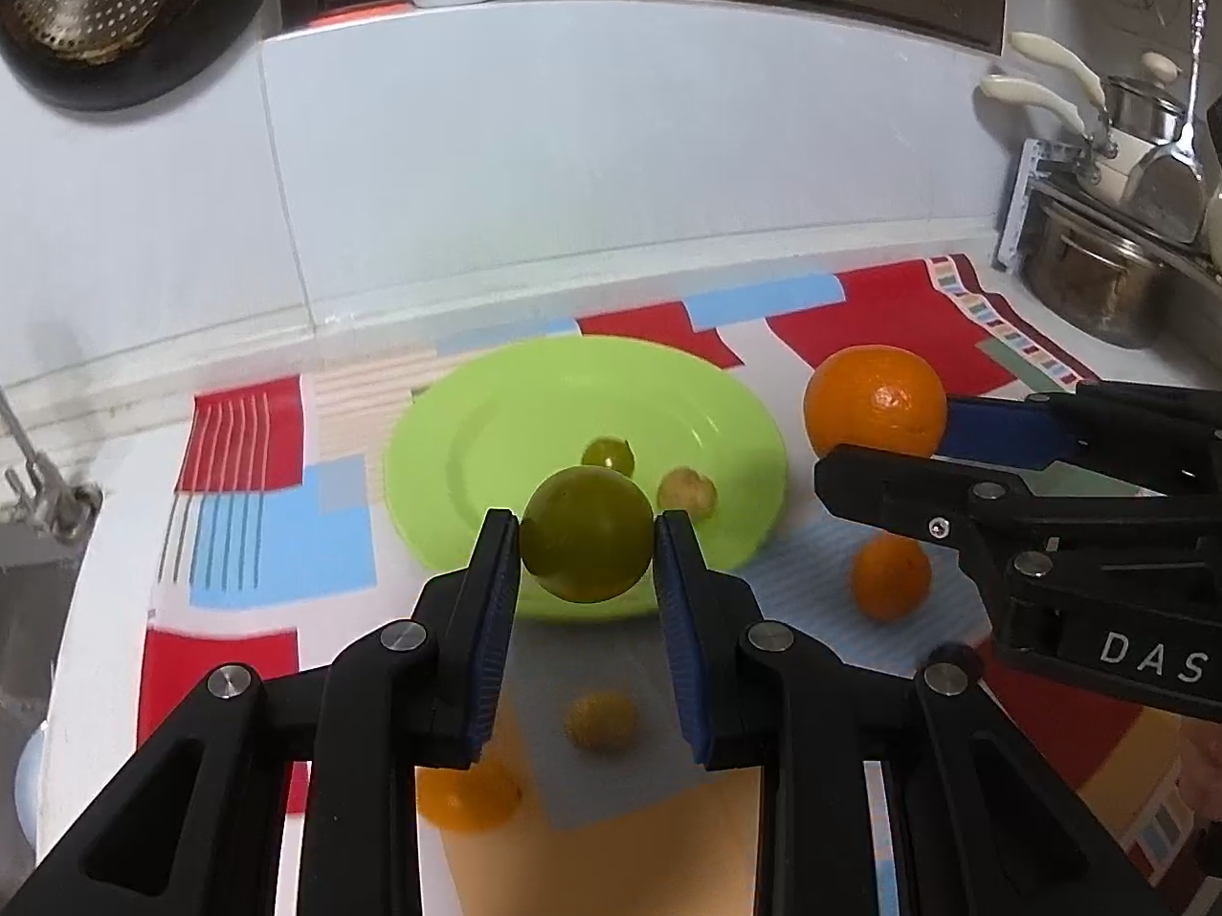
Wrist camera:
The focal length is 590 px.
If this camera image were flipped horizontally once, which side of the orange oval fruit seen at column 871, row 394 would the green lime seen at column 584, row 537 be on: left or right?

Right

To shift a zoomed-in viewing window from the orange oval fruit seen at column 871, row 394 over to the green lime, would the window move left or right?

Left

